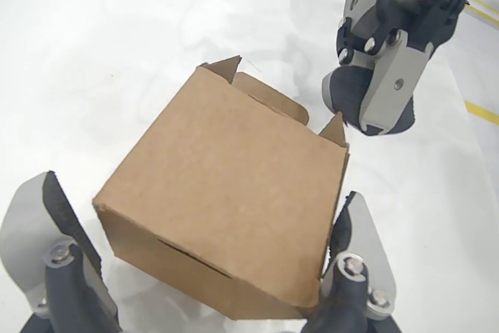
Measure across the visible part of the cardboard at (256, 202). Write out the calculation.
True size ≈ 8.2 cm
Opposite edges: (143, 136), (326, 243)
Size in pixels = √((326 − 143)² + (243 − 136)²) = 212 px
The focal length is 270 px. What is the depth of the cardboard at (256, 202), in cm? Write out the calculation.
Distance = focal length × true size / size in pixels = 270 × 8.2 / 212 = 10.4 cm
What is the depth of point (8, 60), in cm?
19.1
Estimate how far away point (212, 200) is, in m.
0.097
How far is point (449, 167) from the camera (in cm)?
26.9
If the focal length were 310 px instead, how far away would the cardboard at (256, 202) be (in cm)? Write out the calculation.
Distance = focal length × true size / size in pixels = 310 × 8.2 / 212 = 12.0 cm
